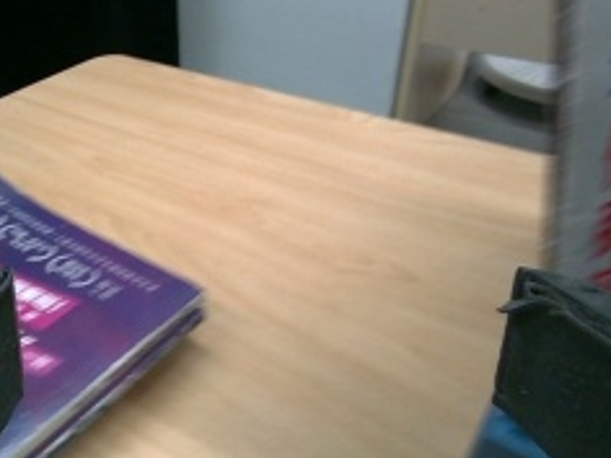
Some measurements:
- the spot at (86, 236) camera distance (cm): 27.2
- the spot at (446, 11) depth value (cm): 144.7
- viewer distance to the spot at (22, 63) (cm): 152.0
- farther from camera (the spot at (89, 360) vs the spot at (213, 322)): spot at (213, 322)
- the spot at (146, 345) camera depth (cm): 22.2
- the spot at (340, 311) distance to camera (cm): 28.7
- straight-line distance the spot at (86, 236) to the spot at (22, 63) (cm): 151.0
